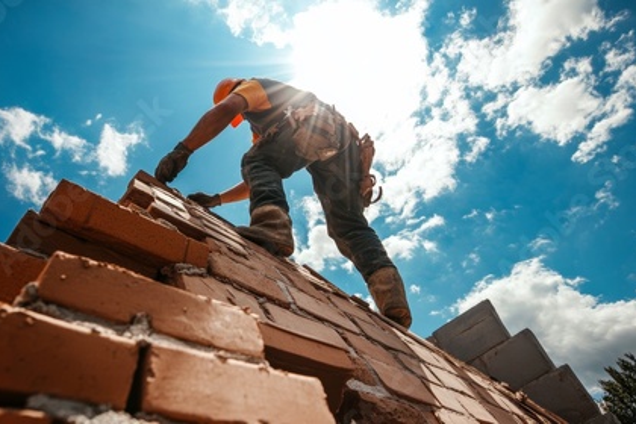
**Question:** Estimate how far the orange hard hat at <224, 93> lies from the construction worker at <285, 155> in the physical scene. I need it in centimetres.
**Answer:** roughly 55 cm

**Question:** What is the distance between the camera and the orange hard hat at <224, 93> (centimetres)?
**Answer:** roughly 216 cm

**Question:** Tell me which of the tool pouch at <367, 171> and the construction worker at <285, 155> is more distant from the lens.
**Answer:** the tool pouch

